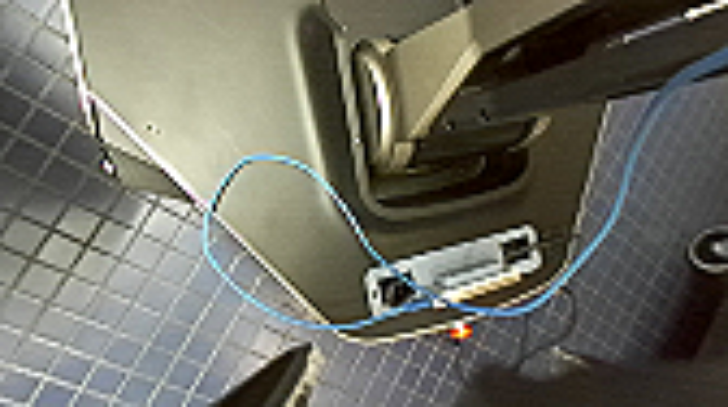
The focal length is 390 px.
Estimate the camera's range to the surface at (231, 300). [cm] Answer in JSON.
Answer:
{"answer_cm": 68.0}
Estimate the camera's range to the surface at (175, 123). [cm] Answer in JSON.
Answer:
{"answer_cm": 34.5}
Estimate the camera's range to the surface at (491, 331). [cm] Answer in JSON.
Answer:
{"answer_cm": 88.4}
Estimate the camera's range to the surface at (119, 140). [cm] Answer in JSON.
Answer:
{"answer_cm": 34.4}
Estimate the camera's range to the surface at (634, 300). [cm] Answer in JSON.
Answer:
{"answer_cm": 103.6}
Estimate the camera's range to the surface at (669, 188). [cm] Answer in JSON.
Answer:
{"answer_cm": 103.3}
